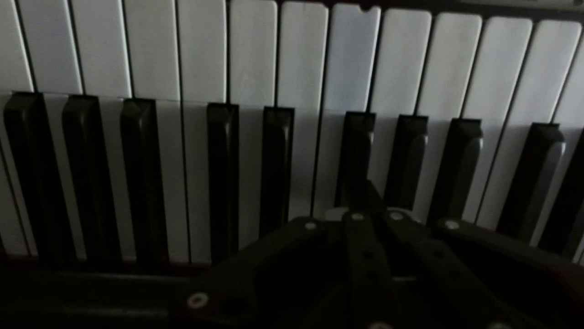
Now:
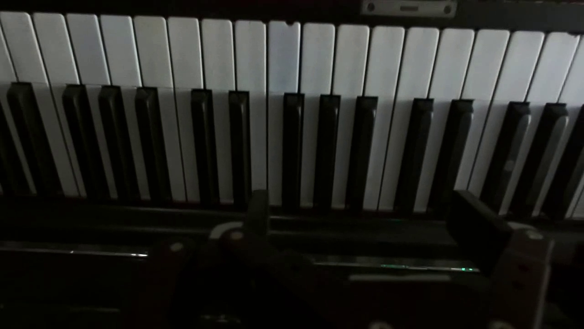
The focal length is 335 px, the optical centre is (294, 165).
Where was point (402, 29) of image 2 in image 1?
[529, 23]
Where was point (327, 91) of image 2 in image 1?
[410, 110]
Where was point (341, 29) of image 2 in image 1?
[440, 20]
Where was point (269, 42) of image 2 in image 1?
[332, 36]
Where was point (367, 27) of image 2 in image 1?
[478, 18]
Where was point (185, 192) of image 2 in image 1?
[189, 251]
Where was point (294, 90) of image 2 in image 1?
[362, 108]
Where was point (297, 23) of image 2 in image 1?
[376, 9]
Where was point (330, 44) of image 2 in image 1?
[422, 41]
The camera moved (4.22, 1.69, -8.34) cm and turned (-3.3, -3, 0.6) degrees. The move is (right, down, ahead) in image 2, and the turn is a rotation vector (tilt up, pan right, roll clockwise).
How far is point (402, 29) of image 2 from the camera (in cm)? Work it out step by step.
Match in image 1: (529, 23)
Lens distortion: small
Corrected for the turn = (529, 23) rotated by (3.3, 3, -0.6) degrees = (562, -9)
Parallax in x = 562 − 402 = 160 px
Pixels from centre = 562 − 294 = 268 px
Depth = (focal length × move right − pixels from centre × move ahead) / parallax = (335 × 4.22 − 268 × (-8.34)) / 160 = (1413.7 − (-2235.12)) / 160 = 3648.82 / 160 = 22.8 cm
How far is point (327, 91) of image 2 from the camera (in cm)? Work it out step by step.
Match in image 1: (410, 110)
Lens distortion: small
Corrected for the turn = (410, 110) rotated by (3.3, 3, -0.6) degrees = (431, 87)
Parallax in x = 431 − 327 = 104 px
Pixels from centre = 431 − 294 = 137 px
Depth = (focal length × move right − pixels from centre × move ahead) / parallax = (335 × 4.22 − 137 × (-8.34)) / 104 = (1413.7 − (-1142.58)) / 104 = 2556.28 / 104 = 24.6 cm
